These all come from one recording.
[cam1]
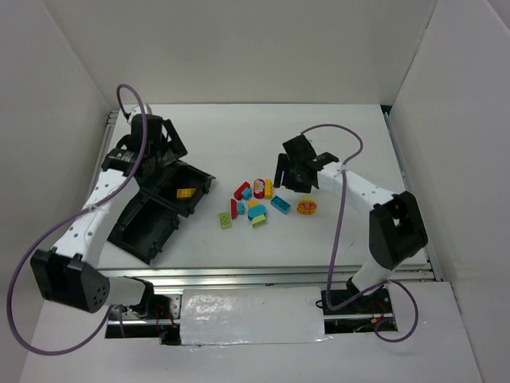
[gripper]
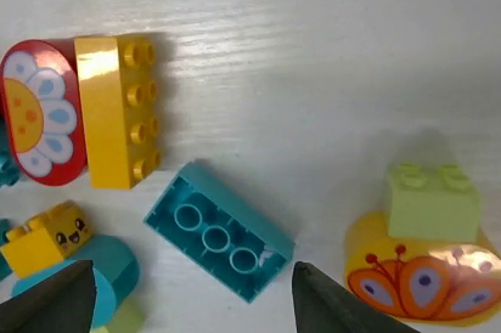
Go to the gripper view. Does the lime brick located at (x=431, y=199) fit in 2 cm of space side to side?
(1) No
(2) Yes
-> 1
